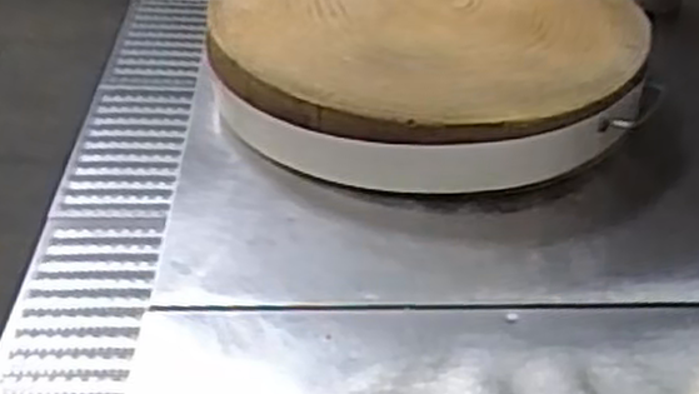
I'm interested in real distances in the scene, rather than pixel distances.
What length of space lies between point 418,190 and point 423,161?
35mm

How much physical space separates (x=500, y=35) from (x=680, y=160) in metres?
0.223

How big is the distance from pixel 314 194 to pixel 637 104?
32.7cm

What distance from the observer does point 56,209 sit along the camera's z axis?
7.303 ft

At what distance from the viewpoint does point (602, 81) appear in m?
0.910

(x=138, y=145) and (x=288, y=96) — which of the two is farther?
(x=138, y=145)

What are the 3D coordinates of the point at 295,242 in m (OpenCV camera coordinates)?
(-0.045, 0.038, 0.830)

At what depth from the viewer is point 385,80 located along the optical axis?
918mm

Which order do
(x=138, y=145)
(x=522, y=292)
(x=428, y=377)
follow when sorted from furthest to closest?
(x=138, y=145) → (x=522, y=292) → (x=428, y=377)

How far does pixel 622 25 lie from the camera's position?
986mm

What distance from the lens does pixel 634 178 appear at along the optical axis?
0.926 metres

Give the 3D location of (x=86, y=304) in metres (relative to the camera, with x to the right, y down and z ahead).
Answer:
(-0.519, 0.214, 1.963)

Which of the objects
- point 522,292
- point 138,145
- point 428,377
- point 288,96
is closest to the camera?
point 428,377

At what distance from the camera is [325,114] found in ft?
2.855

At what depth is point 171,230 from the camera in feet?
2.865

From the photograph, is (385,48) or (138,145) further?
(138,145)

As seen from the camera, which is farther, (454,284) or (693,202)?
(693,202)

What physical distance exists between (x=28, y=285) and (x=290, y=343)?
137.1 cm

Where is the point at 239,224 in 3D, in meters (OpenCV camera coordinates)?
(-0.095, 0.024, 0.850)

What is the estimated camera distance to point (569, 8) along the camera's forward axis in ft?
3.413

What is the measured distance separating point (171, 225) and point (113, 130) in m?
1.736

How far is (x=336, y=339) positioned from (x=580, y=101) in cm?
32.9

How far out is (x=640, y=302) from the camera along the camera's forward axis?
794mm
